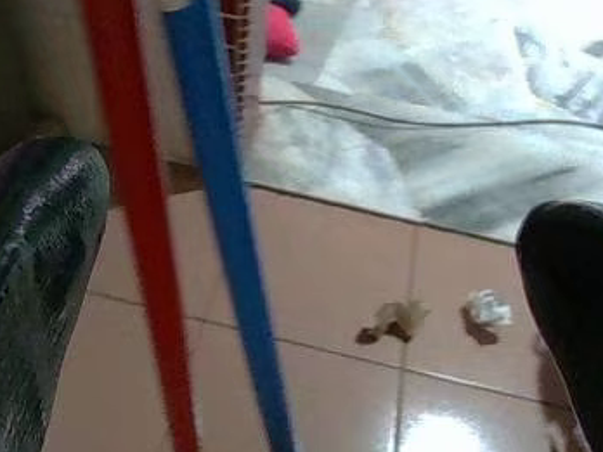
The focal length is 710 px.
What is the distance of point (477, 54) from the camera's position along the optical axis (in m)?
1.50

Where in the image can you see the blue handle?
(208,94)

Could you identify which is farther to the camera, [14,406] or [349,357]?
[349,357]

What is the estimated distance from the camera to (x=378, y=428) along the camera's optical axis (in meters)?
0.94

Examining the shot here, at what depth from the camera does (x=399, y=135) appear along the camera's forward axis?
1.31m

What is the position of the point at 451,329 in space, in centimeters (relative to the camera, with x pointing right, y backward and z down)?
(21.7, -105.0, 14.9)

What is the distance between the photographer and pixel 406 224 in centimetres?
117.2

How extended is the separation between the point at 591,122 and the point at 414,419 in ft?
2.50

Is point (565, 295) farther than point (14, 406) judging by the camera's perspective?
Yes

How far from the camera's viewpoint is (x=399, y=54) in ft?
4.84

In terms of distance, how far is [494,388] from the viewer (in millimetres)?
997

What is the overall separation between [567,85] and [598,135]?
15.2cm

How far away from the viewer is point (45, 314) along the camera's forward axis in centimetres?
7.8

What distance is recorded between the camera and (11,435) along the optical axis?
0.07 meters

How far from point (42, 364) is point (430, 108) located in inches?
53.07

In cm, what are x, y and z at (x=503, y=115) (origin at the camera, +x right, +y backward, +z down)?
(39.2, -138.2, -21.7)

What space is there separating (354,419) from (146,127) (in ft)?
2.44

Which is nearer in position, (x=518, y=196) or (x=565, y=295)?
(x=565, y=295)
